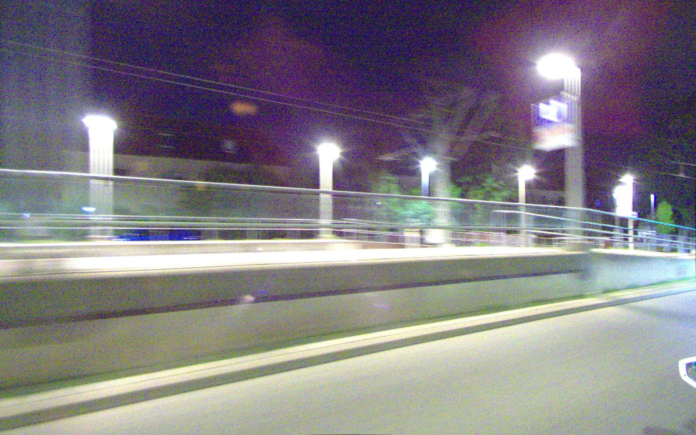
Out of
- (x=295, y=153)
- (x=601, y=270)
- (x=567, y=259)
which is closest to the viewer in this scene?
(x=567, y=259)

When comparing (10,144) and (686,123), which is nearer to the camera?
(686,123)

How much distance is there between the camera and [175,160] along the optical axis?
83.8 ft

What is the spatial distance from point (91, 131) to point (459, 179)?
2856 cm

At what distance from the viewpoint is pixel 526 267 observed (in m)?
6.48

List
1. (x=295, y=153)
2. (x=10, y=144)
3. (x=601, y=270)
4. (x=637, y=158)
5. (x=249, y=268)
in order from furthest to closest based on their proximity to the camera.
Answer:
(x=10, y=144) → (x=637, y=158) → (x=295, y=153) → (x=601, y=270) → (x=249, y=268)

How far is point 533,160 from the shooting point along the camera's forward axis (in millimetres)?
29172

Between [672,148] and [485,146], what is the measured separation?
22134 millimetres

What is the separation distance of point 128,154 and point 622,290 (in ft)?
89.3

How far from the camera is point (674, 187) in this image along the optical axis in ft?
117

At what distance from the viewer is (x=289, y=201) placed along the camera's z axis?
2085cm

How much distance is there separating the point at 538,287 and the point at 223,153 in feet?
82.6

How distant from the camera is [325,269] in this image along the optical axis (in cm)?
445

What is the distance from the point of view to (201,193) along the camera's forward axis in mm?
20252

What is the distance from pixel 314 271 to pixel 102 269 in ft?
7.03

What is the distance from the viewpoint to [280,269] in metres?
4.15

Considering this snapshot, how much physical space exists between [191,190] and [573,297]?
2058 centimetres

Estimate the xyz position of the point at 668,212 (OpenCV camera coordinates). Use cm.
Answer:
(4155, -97, 4658)

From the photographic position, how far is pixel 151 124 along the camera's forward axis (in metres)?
27.3

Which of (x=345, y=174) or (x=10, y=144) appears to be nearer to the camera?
(x=345, y=174)

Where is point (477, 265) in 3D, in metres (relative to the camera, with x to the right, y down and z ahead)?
(2.08, 0.72, 5.85)

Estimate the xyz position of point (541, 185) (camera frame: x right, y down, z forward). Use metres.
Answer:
(24.34, -4.23, 45.61)
